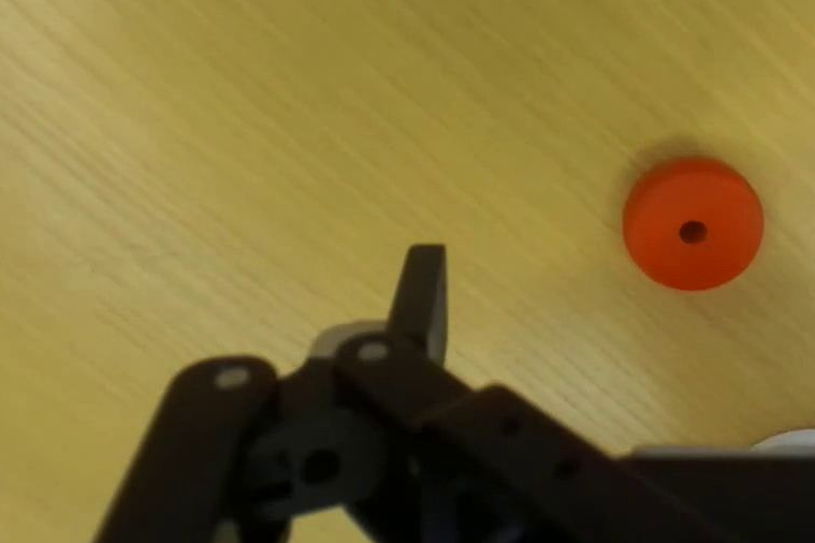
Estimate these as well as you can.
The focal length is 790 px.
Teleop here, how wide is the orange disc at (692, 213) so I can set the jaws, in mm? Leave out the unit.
37
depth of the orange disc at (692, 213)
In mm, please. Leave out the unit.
207
